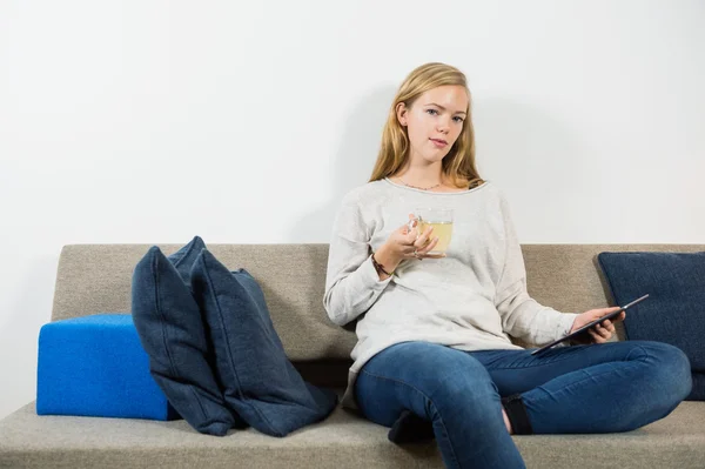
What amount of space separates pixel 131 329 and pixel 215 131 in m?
0.82

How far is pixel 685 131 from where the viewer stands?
2539 mm

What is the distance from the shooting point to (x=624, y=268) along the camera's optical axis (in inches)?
88.6

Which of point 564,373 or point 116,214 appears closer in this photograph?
point 564,373

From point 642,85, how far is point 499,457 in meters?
1.62

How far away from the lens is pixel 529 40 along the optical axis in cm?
248

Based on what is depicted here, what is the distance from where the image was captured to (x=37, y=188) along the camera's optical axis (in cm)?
237

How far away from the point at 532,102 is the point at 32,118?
1.62 meters

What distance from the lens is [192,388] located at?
166 cm

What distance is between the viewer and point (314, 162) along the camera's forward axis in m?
2.41

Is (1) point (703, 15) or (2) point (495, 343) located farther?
(1) point (703, 15)

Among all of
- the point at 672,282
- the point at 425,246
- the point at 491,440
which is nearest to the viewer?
the point at 491,440

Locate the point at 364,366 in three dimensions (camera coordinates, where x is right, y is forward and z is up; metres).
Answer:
(0.03, 1.83, -0.32)

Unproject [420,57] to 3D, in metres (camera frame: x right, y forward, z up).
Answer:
(0.22, 2.43, 0.58)

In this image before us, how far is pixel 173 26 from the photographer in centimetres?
238

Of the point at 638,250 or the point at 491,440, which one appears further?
the point at 638,250

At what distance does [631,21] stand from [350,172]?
3.54 feet

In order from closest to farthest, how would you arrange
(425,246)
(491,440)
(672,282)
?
(491,440)
(425,246)
(672,282)

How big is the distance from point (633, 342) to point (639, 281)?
1.85ft

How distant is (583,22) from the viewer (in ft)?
8.19

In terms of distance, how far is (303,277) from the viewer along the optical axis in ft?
7.22

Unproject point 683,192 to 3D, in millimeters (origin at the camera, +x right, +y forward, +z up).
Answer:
(1126, 2541, 144)

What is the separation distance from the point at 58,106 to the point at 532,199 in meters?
1.57
